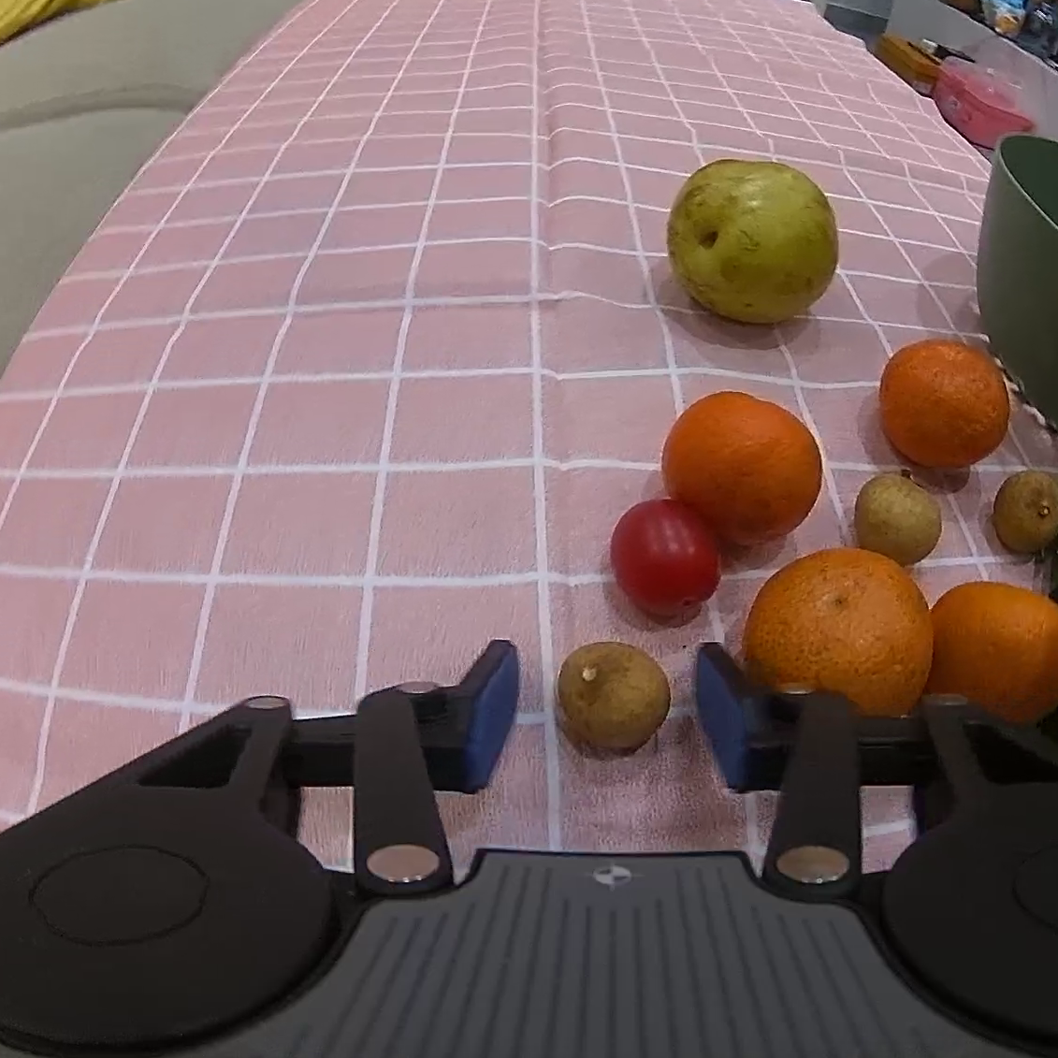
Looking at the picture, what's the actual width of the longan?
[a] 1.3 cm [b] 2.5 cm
b
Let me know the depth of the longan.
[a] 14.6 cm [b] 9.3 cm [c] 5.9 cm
a
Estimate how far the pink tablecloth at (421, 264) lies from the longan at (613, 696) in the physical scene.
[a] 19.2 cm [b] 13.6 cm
a
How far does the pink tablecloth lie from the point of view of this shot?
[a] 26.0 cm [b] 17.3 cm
a
